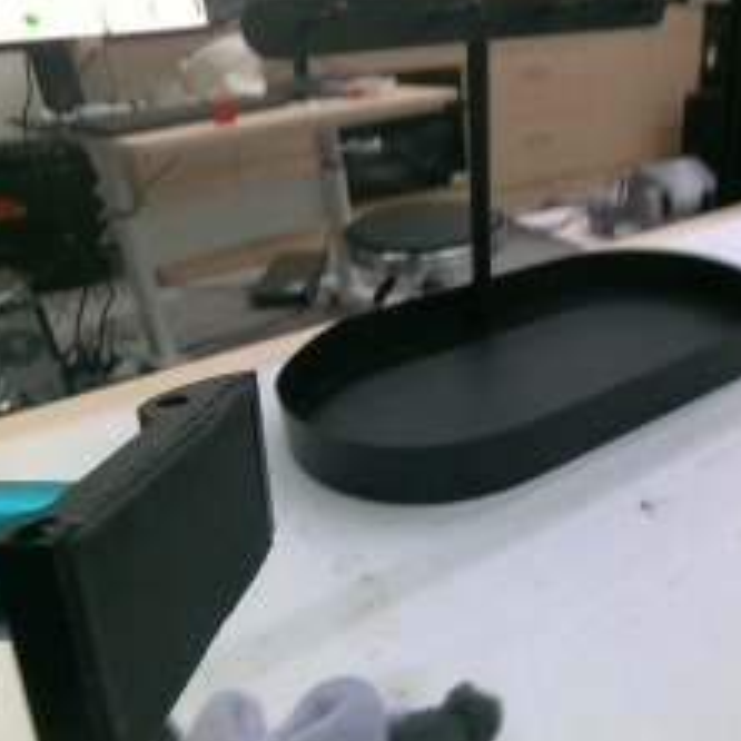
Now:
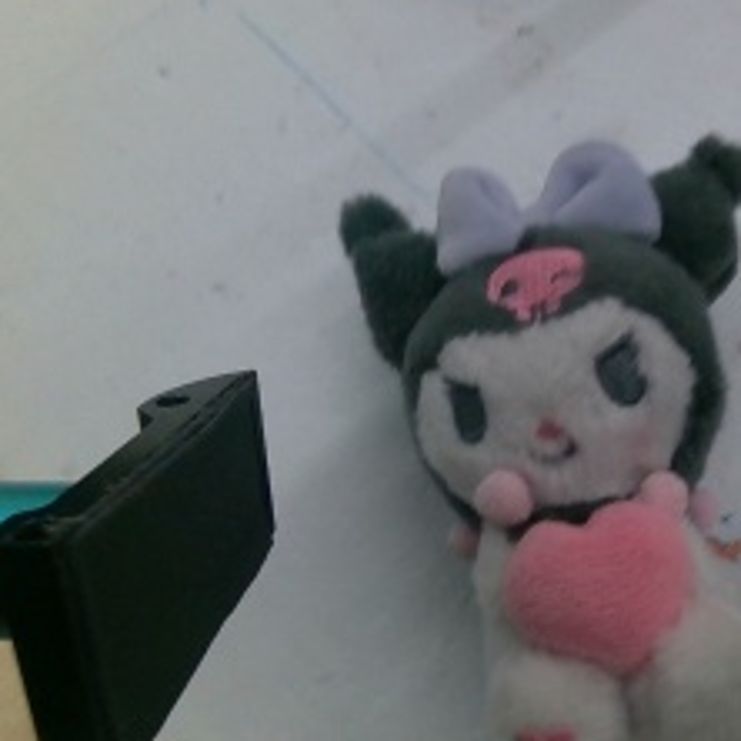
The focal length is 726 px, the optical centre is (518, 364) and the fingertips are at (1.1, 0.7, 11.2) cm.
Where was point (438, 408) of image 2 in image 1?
out of view
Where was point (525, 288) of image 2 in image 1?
out of view
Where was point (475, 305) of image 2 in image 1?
out of view
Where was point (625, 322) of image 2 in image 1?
out of view
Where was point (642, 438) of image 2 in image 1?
out of view
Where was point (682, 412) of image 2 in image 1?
out of view
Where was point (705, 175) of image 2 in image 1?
[449, 719]
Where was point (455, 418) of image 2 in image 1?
out of view
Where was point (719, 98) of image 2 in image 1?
[514, 653]
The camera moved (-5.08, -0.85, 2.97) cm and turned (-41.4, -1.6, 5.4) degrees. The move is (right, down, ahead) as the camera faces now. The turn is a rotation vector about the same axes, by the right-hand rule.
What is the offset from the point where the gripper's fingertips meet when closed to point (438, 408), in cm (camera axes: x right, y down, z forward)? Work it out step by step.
Match in image 1: out of view, so can't triangulate
Depth by eye ≈ 13.0 cm
Right of the camera = (x - centre x) · depth / focal length = (438 - 518) · 13.0 / 726 = -1.4 cm
Down from the camera = (y - centre y) · depth / focal length = (408 - 364) · 13.0 / 726 = 0.8 cm
Offset = (right, down, depth) - fingertips = (-1.4, 0.8, 13.0) - (1.1, 0.7, 11.2) = (-2.5, 0.1, 1.8) cm
Would closing now pinch that exact spot? no
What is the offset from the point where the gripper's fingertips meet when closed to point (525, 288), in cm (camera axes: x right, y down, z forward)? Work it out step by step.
Match in image 1: out of view, so can't triangulate
Depth by eye ≈ 13.2 cm
Right of the camera = (x - centre x) · depth / focal length = (525 - 518) · 13.2 / 726 = 0.1 cm
Down from the camera = (y - centre y) · depth / focal length = (288 - 364) · 13.2 / 726 = -1.4 cm
Offset = (right, down, depth) - fingertips = (0.1, -1.4, 13.2) - (1.1, 0.7, 11.2) = (-1.0, -2.1, 2.0) cm
Would closing now pinch that exact spot? no
